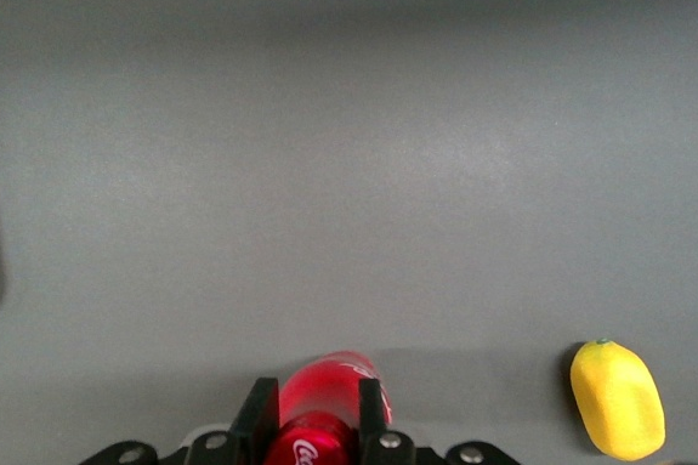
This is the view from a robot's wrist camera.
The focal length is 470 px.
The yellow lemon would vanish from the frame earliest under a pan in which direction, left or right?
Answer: left
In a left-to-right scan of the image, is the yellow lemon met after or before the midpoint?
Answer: after
